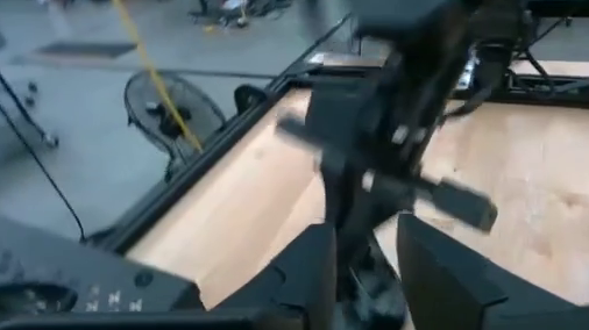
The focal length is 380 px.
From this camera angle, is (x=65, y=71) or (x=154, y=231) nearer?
(x=154, y=231)

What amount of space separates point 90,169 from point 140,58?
187.8 centimetres

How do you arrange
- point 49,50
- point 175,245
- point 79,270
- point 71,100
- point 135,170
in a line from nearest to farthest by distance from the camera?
point 79,270
point 175,245
point 135,170
point 71,100
point 49,50

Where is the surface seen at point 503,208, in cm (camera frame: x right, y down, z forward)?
(23.3, 4.9, 40.0)

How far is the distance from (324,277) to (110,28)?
5664mm

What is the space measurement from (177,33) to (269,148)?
4.18 meters

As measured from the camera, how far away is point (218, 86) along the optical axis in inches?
116.22

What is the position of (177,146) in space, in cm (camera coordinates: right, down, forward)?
(-57.3, -9.0, 192.1)

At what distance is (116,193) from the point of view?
2037 millimetres

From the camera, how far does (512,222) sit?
38.1 cm

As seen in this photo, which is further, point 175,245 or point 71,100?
point 71,100

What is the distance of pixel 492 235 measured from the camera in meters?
0.37

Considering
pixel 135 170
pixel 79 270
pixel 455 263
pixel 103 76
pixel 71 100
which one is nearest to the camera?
pixel 455 263

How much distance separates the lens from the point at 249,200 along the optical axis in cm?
49.1

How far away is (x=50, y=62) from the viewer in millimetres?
4175

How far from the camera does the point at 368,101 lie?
218 millimetres

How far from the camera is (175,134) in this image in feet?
6.03

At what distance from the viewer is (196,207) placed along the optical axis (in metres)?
0.50

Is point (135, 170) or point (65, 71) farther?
point (65, 71)

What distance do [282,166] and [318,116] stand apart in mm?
302

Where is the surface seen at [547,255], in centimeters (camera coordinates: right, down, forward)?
(24.5, 8.7, 34.3)

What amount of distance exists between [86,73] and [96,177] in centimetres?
194.0

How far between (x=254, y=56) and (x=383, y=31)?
3316 millimetres
